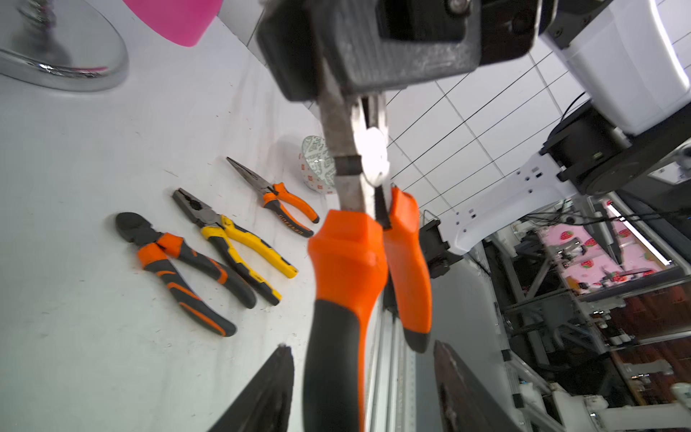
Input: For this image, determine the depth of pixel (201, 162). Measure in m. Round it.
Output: Close to 0.34 m.
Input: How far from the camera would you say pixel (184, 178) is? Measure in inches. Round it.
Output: Roughly 12 in.
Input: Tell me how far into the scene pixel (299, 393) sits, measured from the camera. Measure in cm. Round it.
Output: I'd say 29 cm.
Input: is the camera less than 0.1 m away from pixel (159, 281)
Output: No.
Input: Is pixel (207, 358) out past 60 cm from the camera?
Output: No.
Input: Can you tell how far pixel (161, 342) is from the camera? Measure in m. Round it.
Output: 0.23 m.
